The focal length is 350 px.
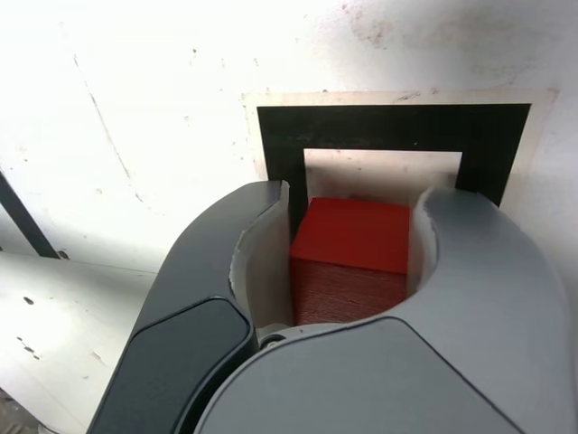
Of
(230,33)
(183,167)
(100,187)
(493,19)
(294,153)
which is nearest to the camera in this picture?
(493,19)

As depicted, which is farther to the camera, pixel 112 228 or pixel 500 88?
pixel 112 228

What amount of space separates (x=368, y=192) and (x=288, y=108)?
49mm

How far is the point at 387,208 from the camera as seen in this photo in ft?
0.477

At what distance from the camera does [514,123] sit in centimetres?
12.2

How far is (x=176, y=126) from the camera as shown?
158 mm

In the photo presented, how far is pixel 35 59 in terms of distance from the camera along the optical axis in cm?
15.6

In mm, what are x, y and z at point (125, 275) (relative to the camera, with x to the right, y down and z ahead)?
(-112, 40, 244)

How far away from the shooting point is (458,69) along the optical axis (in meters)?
0.116

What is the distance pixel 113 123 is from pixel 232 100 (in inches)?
2.53

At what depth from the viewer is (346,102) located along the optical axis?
13.2cm

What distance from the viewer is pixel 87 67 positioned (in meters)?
0.152

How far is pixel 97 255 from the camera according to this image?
238 mm

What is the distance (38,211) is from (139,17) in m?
0.156

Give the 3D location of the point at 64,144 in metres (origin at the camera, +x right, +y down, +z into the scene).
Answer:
(-0.116, -0.038, 0.183)

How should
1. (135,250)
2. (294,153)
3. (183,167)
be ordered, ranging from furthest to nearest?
1. (135,250)
2. (183,167)
3. (294,153)

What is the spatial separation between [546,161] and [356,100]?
0.072 metres

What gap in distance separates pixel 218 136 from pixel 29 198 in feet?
0.482

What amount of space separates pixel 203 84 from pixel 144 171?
6.1cm

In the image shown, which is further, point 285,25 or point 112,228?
point 112,228

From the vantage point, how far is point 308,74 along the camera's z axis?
0.130m

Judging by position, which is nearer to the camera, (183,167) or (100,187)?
(183,167)

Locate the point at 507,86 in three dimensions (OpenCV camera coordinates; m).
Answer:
(0.073, -0.043, 0.115)
